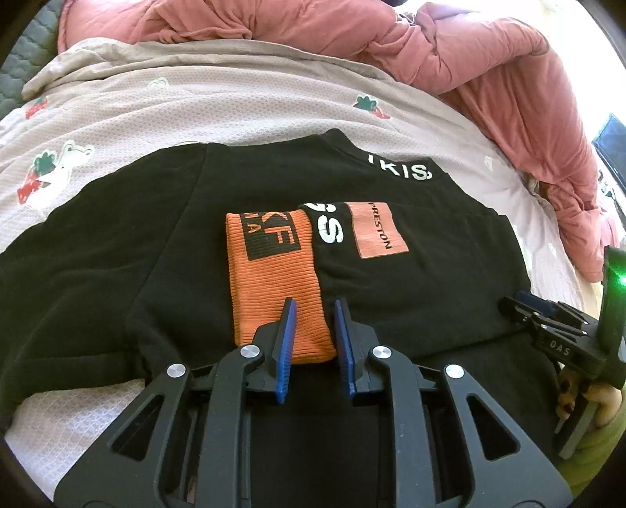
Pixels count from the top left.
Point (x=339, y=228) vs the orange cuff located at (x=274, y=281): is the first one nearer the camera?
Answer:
no
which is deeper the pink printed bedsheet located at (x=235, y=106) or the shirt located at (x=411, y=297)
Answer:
pink printed bedsheet
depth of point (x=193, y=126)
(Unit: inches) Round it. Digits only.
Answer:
7
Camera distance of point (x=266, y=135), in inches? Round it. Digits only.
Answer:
8
